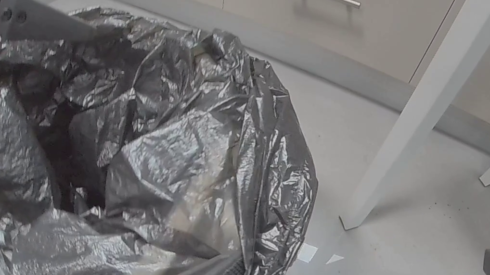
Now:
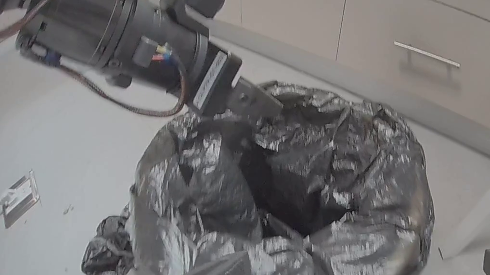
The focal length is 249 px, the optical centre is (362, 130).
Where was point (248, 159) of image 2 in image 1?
[59, 118]
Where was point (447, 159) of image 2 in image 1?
[354, 117]
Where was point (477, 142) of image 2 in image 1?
[387, 98]
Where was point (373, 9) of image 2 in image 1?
out of view
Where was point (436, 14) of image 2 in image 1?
out of view
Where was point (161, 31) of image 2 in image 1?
moved
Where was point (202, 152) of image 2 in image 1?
out of view
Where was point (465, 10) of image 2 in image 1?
out of view
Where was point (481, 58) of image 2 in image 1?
out of view
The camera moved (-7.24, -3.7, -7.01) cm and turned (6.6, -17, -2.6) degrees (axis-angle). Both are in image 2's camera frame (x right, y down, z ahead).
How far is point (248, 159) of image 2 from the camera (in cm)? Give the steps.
Match in image 1: (59, 118)
Lens distortion: too large to triangulate
Depth ≈ 24.8 cm
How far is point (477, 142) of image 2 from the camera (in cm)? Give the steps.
Match in image 1: (387, 98)
Lens distortion: too large to triangulate
Depth ≈ 64.6 cm
